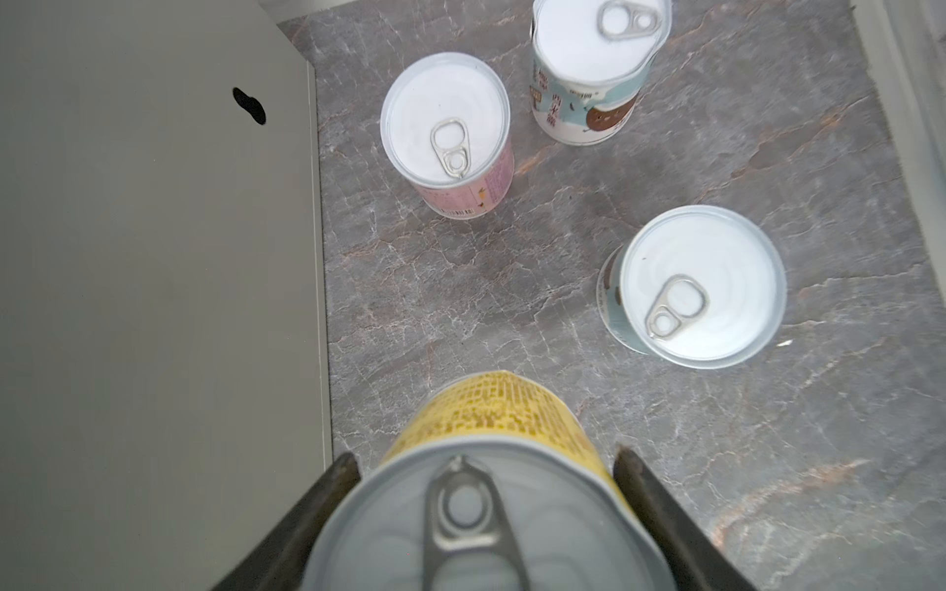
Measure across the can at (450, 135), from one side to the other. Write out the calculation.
Physical span ≈ 7.3 cm
Opposite edges: (381, 140), (509, 132)
Span in the image = √((509 − 381)² + (140 − 132)²) = 128 px
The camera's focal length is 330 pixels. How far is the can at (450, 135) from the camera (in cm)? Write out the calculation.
Depth = focal length × physical span / span in the image = 330 × 7.3 / 128 = 18.8 cm
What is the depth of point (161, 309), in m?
0.139
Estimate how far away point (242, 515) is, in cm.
16.5
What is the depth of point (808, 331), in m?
0.210
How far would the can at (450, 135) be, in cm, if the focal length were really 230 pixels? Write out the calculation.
Depth = focal length × physical span / span in the image = 230 × 7.3 / 128 = 13.1 cm
